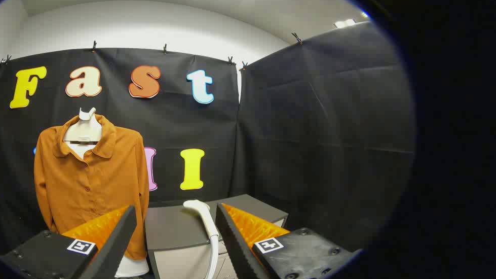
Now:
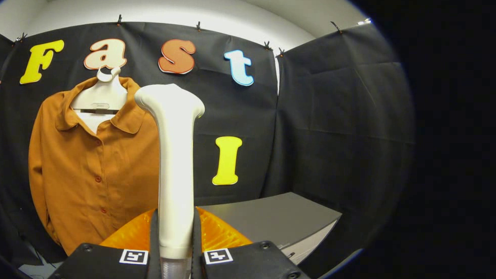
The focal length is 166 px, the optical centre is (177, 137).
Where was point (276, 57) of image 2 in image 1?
[239, 70]
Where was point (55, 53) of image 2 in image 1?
[39, 79]
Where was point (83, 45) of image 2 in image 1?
[63, 72]
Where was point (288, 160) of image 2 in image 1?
[248, 165]
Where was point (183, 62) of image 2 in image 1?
[150, 87]
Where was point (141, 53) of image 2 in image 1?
[114, 79]
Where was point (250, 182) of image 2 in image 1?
[214, 186]
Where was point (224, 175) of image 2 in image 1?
[190, 181]
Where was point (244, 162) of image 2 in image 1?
[207, 169]
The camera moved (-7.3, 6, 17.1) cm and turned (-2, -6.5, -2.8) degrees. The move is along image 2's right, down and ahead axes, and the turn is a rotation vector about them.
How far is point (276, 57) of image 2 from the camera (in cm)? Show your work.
Match in image 1: (239, 70)
Lens distortion: too large to triangulate
Depth ≈ 94.3 cm
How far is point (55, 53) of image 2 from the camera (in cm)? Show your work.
Match in image 1: (39, 79)
Lens distortion: too large to triangulate
Depth ≈ 63.2 cm
